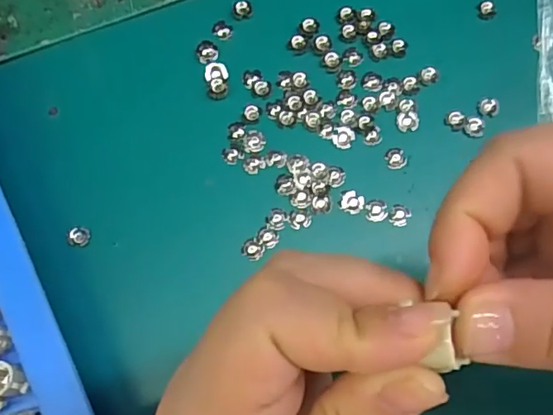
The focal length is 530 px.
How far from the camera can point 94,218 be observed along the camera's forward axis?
0.26m

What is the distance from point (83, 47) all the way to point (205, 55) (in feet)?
0.21

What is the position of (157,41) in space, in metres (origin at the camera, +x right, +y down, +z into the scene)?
(-0.061, -0.085, 0.283)

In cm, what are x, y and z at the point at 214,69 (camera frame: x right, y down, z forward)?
(-3.1, -7.0, 27.5)

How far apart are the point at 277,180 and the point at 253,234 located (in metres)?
0.03

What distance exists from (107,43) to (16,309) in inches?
5.75

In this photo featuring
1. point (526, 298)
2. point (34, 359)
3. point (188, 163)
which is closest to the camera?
point (526, 298)

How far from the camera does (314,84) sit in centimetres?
27.4

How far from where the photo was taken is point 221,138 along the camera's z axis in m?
0.27

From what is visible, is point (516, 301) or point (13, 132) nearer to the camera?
point (516, 301)

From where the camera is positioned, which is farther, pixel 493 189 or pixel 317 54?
pixel 317 54

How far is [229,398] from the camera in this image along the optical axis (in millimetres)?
111

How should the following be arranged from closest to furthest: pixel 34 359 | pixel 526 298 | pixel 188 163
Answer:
pixel 526 298, pixel 34 359, pixel 188 163

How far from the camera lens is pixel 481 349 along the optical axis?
0.12 meters

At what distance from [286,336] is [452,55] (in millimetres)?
219

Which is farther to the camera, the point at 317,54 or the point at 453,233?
the point at 317,54

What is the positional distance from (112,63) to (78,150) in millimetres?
49

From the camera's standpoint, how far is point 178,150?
10.54 inches

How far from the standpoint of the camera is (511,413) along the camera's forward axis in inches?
9.73

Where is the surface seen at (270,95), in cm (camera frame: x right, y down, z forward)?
(-0.3, -5.7, 27.4)

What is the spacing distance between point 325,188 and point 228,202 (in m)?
0.05

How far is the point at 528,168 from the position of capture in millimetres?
121

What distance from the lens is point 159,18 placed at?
11.32 inches
